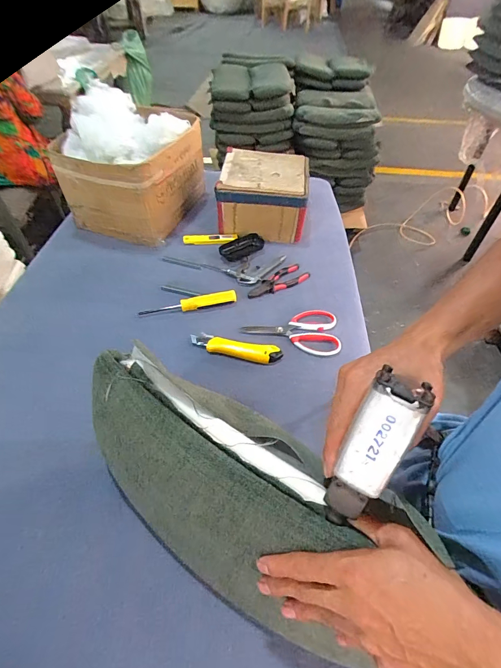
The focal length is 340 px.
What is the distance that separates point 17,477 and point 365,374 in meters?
0.489

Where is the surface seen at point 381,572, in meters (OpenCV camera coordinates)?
(0.094, 0.170, 0.241)

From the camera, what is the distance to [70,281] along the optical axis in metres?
0.726

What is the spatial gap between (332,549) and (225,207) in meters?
0.743

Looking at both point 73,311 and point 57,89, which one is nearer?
point 73,311

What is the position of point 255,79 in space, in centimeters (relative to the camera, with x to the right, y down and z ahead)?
(3.0, -146.2, 195.6)

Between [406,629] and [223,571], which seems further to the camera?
[223,571]

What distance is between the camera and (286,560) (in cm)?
28.3

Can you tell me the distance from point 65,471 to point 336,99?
2.269 m

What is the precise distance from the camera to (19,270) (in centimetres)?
139.1

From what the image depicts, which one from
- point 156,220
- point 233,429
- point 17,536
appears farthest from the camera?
point 156,220

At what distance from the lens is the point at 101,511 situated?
0.441 meters

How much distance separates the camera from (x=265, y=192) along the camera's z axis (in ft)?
2.645

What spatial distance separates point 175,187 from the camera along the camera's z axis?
843 mm

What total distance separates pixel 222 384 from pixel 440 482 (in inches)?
13.73

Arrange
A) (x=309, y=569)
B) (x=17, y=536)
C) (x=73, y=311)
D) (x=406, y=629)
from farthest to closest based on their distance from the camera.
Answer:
1. (x=73, y=311)
2. (x=17, y=536)
3. (x=309, y=569)
4. (x=406, y=629)

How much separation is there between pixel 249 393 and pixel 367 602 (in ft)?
1.173

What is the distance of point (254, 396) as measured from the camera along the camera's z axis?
0.571 metres

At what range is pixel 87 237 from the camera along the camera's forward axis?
34.31 inches

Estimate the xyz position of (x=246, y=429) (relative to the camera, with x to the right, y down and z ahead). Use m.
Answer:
(-0.004, 0.095, 0.337)

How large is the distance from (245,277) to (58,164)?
1.641ft

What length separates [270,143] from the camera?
1971mm

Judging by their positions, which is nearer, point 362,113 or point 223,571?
point 223,571
